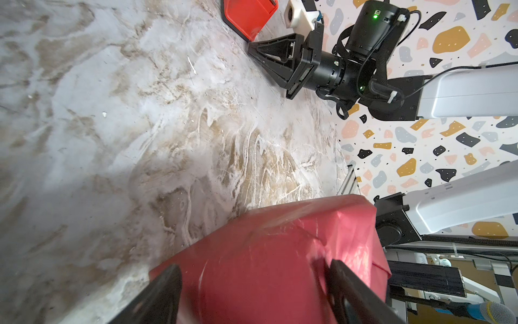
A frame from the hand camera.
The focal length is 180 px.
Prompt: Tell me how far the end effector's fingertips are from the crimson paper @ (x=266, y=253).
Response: 0.5 inches.

